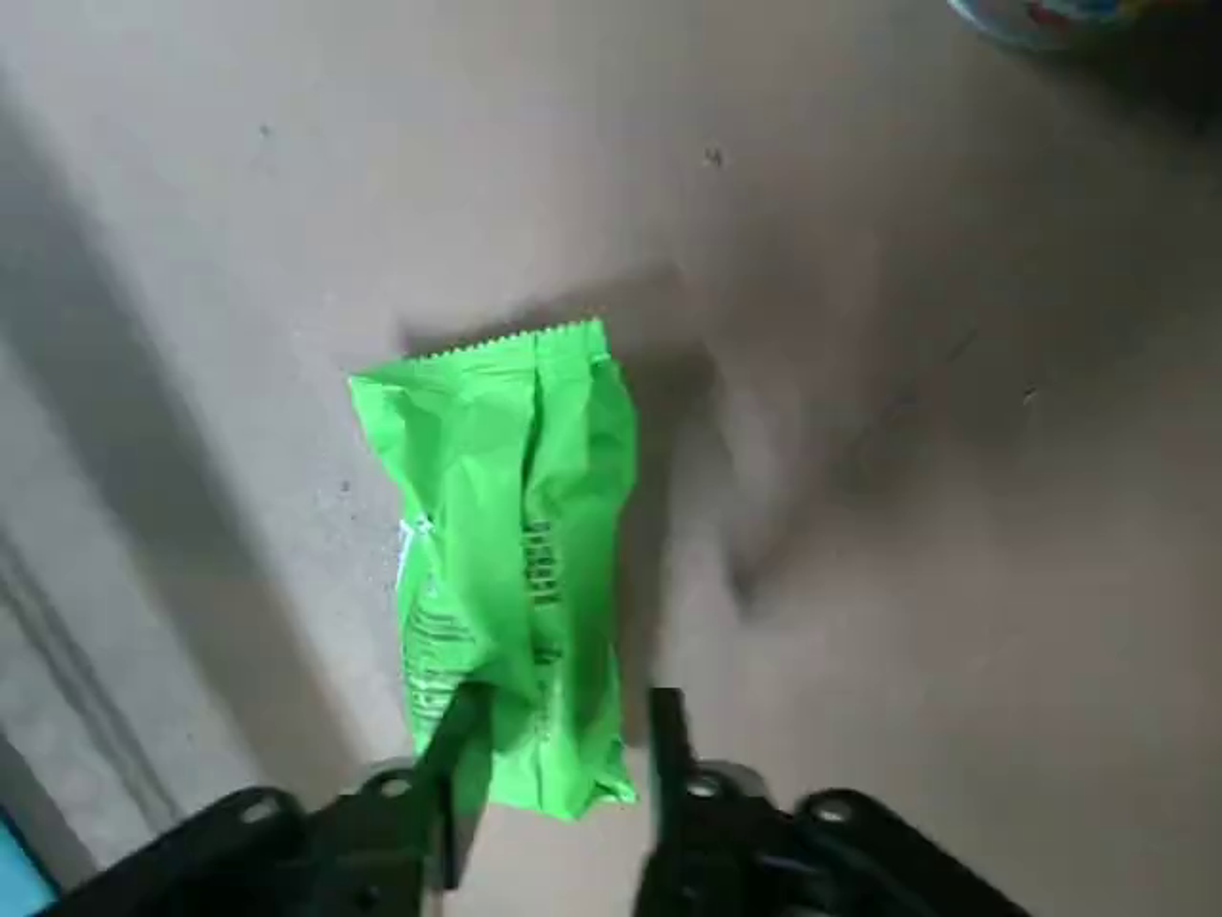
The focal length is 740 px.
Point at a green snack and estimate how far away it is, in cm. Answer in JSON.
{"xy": [503, 438], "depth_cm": 14.0}
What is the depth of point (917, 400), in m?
0.152
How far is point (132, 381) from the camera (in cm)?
18.1
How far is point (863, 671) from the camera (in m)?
0.177
